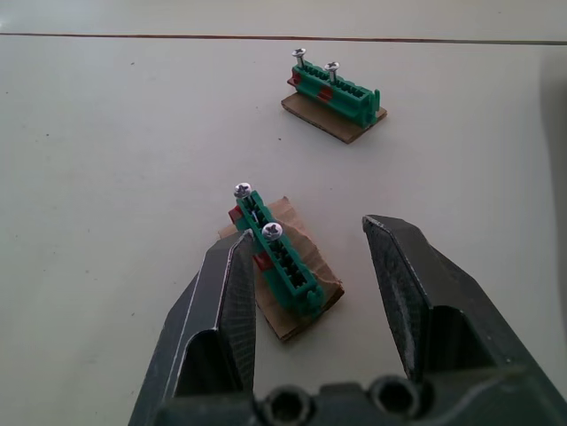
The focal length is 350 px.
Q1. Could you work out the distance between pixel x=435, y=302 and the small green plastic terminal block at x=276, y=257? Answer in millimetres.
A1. Around 55 millimetres

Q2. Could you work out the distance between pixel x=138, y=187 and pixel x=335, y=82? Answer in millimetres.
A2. Around 104 millimetres

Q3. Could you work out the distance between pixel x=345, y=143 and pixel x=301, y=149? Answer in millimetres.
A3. Around 21 millimetres

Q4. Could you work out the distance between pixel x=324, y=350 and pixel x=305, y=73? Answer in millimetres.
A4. Around 123 millimetres

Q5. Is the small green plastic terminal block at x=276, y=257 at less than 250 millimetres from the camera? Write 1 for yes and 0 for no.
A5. 1

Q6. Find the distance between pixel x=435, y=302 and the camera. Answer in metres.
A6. Around 0.062 metres

